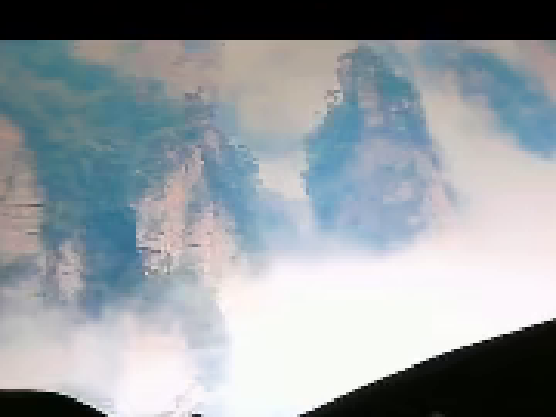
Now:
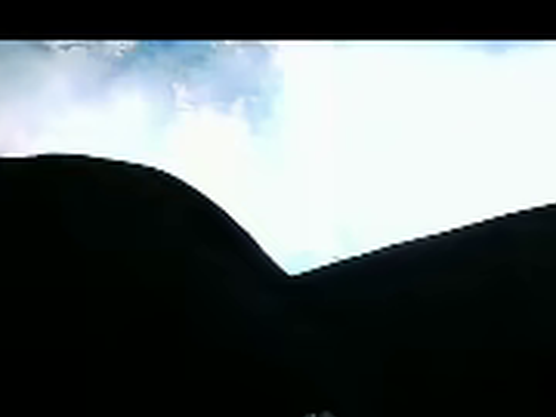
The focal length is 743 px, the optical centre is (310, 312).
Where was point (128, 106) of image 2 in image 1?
[28, 339]
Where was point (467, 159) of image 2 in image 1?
[331, 342]
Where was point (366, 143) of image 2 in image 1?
[241, 341]
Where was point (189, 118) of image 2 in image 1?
[83, 342]
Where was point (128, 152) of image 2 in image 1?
[29, 380]
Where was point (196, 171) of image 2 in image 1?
[91, 388]
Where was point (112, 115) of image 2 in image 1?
[14, 349]
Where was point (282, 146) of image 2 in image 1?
[167, 355]
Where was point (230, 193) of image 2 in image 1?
[123, 403]
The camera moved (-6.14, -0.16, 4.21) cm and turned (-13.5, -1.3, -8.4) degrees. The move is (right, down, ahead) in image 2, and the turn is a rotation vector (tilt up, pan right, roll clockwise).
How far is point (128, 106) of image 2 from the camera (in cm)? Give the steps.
In image 1: (28, 339)
Lens distortion: small
Corrected for the turn = (28, 339) rotated by (13.5, 1.3, 8.4) degrees = (52, 122)
Parallax in x = 52 - 128 = -76 px
Pixels from centre = 52 - 310 = -258 px
Depth = (focal length * move right - pixels from centre * move ahead) / parallax = (743 * (-6.14) - (-258) * 4.21) / (-76) = (-4562.02 - (-1086.18)) / (-76) = -3475.84 / (-76) = 45.7 cm
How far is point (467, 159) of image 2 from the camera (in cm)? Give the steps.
In image 1: (331, 342)
Lens distortion: small
Corrected for the turn = (331, 342) rotated by (13.5, 1.3, 8.4) degrees = (357, 170)
Parallax in x = 357 - 467 = -110 px
Pixels from centre = 357 - 310 = 47 px
Depth = (focal length * move right - pixels from centre * move ahead) / parallax = (743 * (-6.14) - 47 * 4.21) / (-110) = (-4562.02 - 197.87) / (-110) = -4759.89 / (-110) = 43.3 cm
